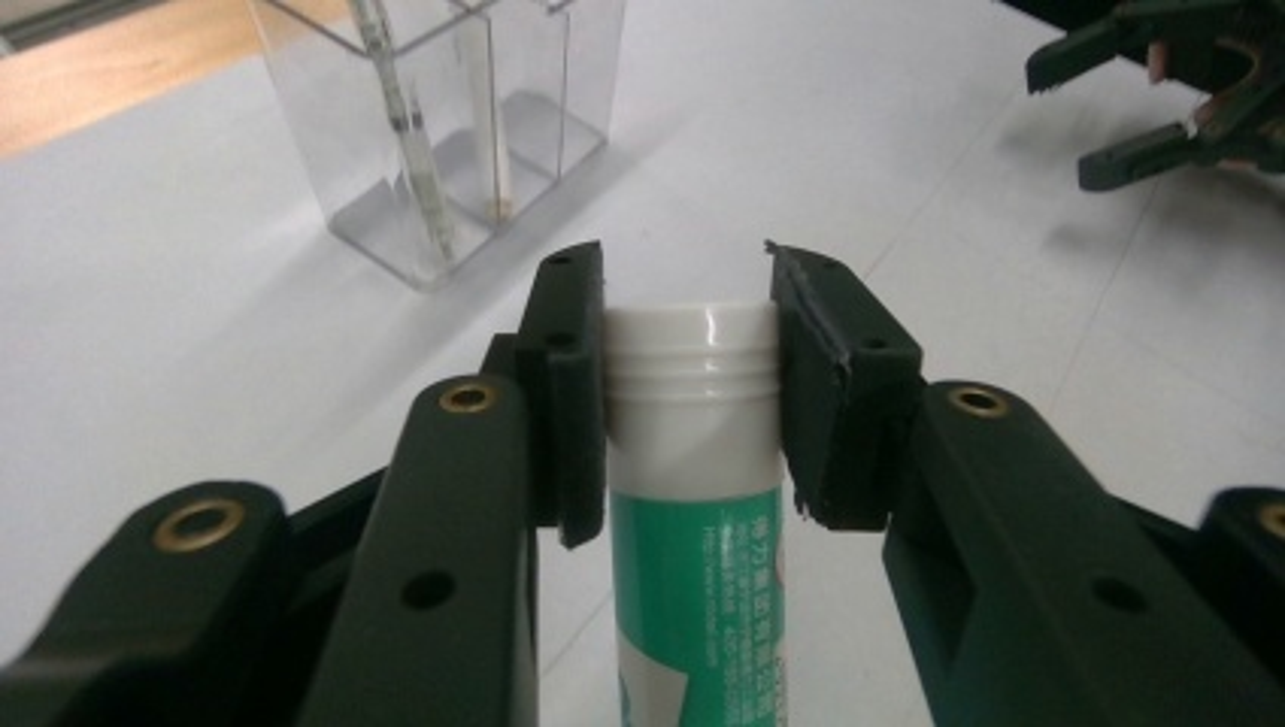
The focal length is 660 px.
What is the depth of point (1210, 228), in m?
0.350
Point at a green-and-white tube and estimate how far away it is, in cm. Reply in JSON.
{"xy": [692, 383], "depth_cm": 9.9}
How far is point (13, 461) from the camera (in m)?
0.204
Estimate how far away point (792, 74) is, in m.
0.376
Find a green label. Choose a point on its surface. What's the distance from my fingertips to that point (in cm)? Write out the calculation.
Where the fingertips would meet: at (671, 335), depth ~ 10.8 cm
Green label: at (698, 549), depth ~ 10.0 cm
Forward = object depth - fingertip depth = 10.0 - 10.8 = -0.8 cm
Right of the fingertips ~ 0.4 cm
Down from the fingertips ~ 3.3 cm
Distance = sqrt(forward**2 + right**2 + down**2) = sqrt((-0.8)**2 + 0.4**2 + 3.3**2) = 3.4 cm
